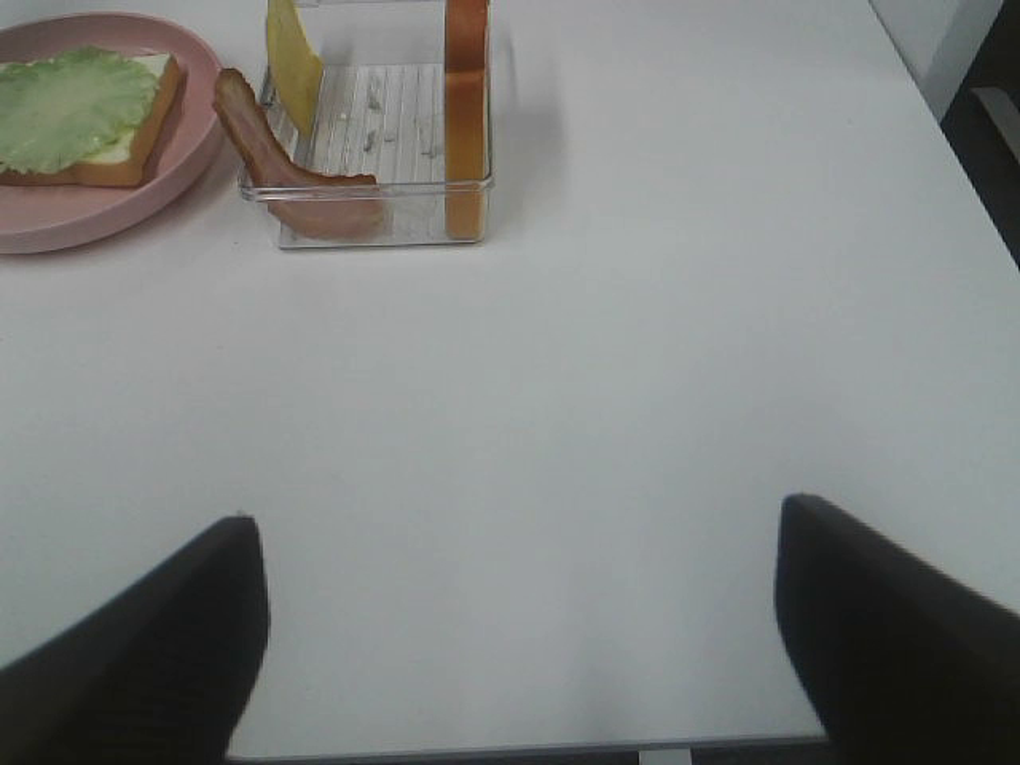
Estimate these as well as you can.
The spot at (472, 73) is 108 millimeters above the table.
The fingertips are 220 millimeters off the table.
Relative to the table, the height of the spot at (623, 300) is 0 millimeters.
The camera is 336 millimeters above the table.
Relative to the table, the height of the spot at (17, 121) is 27 millimeters.
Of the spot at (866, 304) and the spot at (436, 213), the spot at (436, 213) is higher.
